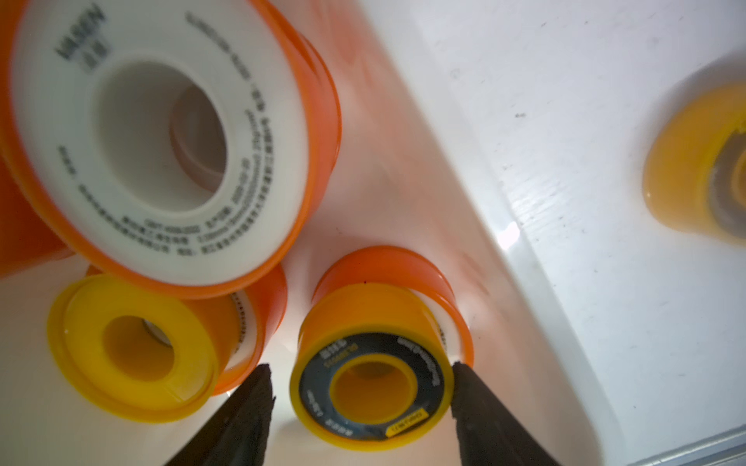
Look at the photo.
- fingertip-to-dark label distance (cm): 0.3
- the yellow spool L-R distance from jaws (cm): 8.8 to the left
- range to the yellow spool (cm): 9.6
